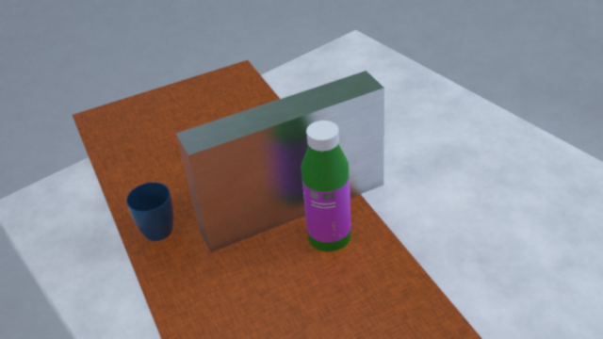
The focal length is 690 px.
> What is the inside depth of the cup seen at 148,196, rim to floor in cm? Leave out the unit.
4.9
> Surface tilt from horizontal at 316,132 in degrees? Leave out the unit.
0
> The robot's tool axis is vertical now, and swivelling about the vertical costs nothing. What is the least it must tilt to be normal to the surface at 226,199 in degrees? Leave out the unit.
90
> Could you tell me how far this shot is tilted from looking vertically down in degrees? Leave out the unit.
49
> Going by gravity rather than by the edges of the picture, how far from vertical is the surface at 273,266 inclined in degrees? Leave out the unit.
90
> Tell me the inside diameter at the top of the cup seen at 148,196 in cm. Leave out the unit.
4.4
